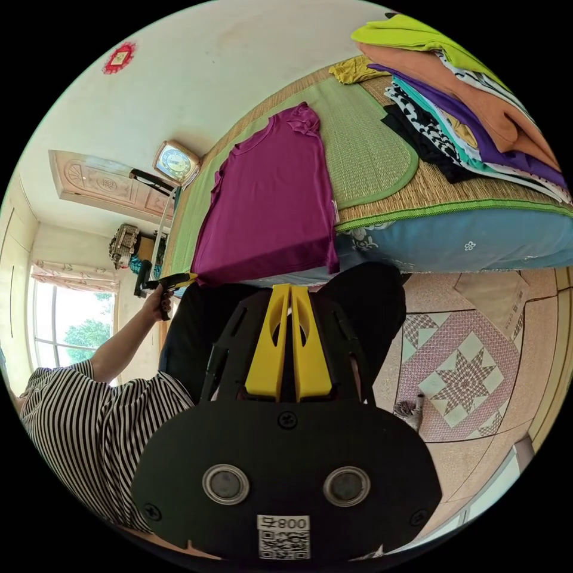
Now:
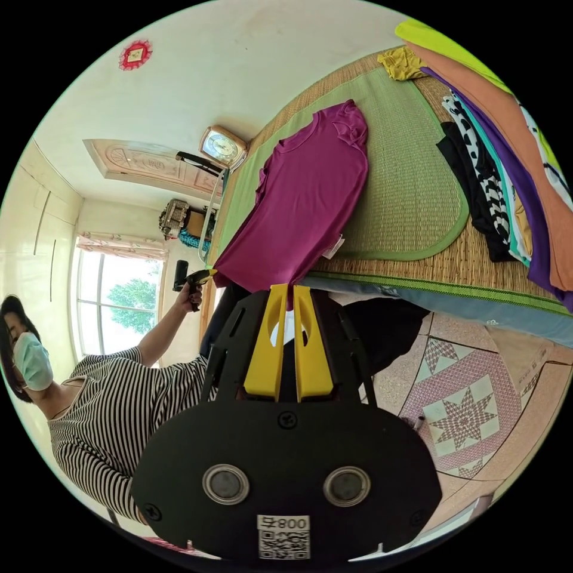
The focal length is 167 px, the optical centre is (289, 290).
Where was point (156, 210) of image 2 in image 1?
[106, 238]
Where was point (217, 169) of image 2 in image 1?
[169, 188]
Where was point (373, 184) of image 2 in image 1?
[329, 157]
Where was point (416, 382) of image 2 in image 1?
[404, 362]
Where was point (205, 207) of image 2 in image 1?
[155, 231]
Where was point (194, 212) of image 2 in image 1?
[144, 237]
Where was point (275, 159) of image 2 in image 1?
[231, 161]
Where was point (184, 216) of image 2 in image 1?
[134, 241]
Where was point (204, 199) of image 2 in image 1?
[154, 222]
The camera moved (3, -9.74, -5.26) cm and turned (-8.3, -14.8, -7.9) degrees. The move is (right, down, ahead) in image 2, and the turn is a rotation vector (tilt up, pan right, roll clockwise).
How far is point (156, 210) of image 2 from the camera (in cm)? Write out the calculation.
Match in image 1: (106, 238)
Lens distortion: too large to triangulate
Depth by eye ≈ 237.6 cm
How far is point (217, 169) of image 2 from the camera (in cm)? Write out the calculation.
Match in image 1: (169, 188)
Lens distortion: too large to triangulate
Depth by eye ≈ 130.7 cm
